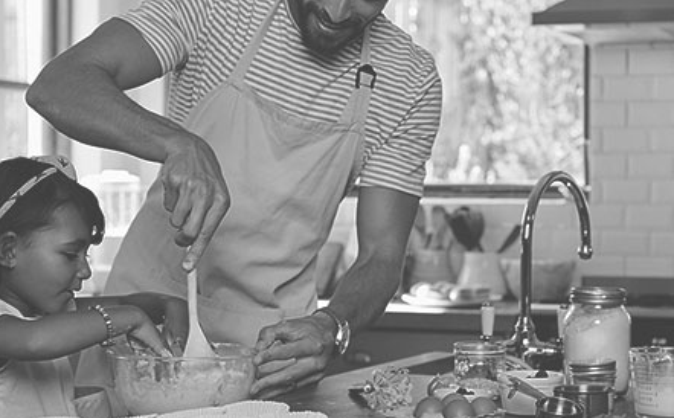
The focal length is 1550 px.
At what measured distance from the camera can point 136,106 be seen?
247 centimetres

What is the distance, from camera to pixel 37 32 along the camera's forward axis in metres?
5.90

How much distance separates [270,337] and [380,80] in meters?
0.80

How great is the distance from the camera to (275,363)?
7.94 feet

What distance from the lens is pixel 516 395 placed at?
8.05ft

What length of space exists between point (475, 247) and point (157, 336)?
11.5 ft

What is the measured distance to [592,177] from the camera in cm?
573

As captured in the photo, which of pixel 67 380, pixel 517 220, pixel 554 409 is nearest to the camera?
pixel 554 409

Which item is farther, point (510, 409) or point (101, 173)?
point (101, 173)

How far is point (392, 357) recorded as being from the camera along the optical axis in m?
5.22

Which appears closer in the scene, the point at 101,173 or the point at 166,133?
the point at 166,133

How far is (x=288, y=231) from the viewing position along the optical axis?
9.88 feet

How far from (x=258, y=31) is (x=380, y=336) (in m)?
2.41

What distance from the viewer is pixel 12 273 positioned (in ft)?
8.78

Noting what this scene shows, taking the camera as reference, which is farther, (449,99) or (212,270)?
(449,99)

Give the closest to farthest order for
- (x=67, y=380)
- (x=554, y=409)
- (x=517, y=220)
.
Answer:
(x=554, y=409) → (x=67, y=380) → (x=517, y=220)

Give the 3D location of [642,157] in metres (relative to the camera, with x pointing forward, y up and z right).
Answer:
(5.67, 0.19, 1.12)

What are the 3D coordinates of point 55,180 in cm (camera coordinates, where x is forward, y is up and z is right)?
(271, 5, -50)

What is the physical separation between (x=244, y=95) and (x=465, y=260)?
2.74 metres

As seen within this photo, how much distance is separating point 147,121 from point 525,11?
386 centimetres

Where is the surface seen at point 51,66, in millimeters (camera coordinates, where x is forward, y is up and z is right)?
(2506, 232, -465)

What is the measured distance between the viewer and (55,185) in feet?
8.90

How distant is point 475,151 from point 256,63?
10.5 ft
